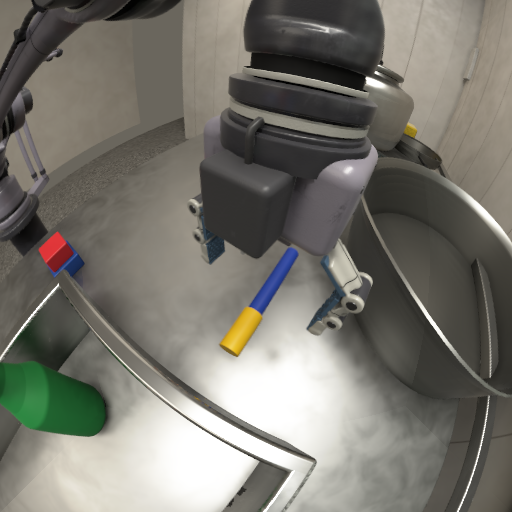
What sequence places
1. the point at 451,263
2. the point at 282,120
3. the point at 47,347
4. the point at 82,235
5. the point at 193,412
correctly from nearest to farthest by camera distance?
the point at 282,120 < the point at 193,412 < the point at 47,347 < the point at 82,235 < the point at 451,263

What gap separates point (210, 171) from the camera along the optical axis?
73 mm

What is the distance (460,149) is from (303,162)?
5.276 ft

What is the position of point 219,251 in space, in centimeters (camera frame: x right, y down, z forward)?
(-3.5, -0.4, 21.2)

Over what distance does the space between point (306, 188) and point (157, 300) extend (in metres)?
0.277

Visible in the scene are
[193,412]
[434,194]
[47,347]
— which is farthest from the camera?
[434,194]

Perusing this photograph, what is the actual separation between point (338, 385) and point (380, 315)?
0.342 feet

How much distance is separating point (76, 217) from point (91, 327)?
36.3 cm

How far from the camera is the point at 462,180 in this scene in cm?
78.4

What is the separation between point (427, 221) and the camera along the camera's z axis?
46.0 cm

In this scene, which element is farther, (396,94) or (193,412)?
(396,94)

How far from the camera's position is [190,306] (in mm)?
290

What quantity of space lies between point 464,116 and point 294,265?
1703mm

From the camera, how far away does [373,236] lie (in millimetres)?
222

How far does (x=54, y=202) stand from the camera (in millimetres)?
1666

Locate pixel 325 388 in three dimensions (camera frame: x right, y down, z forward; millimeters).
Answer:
(87, 166, 234)

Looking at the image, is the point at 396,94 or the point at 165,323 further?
the point at 396,94

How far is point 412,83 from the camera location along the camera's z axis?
1027 mm

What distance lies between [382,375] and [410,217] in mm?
417

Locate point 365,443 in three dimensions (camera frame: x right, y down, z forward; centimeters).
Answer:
(13.9, 23.8, 18.4)

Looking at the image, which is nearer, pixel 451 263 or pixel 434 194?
pixel 451 263

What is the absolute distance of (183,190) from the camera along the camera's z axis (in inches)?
17.66

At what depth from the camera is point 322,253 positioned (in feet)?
0.319
